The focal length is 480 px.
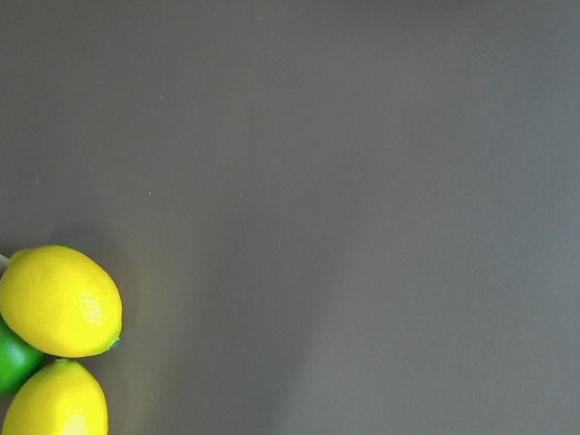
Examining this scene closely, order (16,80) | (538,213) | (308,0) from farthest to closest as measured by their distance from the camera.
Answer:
(16,80) > (308,0) > (538,213)

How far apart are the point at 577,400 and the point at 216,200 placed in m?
0.283

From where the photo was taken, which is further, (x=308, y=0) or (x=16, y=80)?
(x=16, y=80)

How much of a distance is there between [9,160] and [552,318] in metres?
0.417

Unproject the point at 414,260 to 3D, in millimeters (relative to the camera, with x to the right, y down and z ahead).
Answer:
(88, 30, 337)

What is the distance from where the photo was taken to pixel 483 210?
330 mm

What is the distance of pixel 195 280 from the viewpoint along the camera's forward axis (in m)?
0.359

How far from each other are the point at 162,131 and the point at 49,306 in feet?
0.476

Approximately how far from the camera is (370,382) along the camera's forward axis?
1.113ft

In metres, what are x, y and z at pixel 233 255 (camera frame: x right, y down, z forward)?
(-0.041, 0.028, 0.355)

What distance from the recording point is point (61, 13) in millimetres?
379

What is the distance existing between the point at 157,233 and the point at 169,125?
0.082 metres

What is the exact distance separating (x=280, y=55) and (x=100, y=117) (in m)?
0.147

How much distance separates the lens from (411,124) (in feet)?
1.111

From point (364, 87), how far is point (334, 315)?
0.541 ft

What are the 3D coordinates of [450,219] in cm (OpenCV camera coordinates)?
(11.2, 0.1, 33.3)

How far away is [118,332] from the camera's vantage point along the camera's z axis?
0.337 meters

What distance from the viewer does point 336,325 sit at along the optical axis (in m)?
0.344

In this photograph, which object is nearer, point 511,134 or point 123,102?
point 511,134

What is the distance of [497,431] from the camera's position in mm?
326

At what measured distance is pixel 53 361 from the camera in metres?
0.344

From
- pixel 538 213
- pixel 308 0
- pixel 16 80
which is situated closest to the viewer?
pixel 538 213

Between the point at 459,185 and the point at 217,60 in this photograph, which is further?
the point at 217,60
